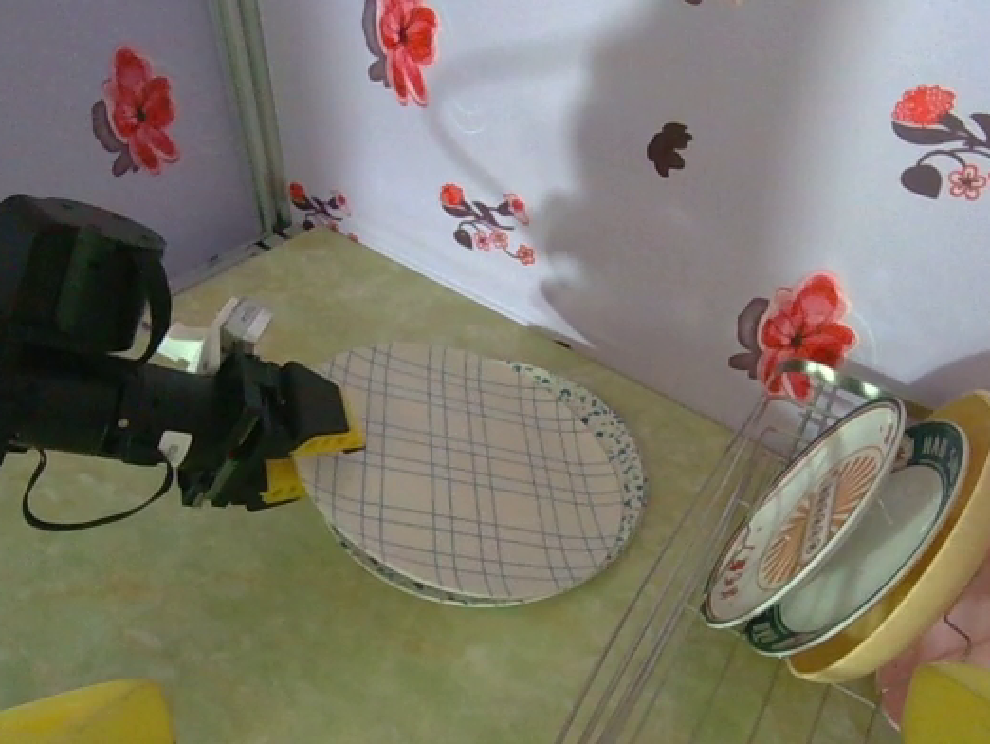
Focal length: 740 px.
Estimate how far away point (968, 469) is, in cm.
38.4
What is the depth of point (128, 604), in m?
0.494
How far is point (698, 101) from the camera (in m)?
0.518
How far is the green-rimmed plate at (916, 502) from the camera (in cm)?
41.6
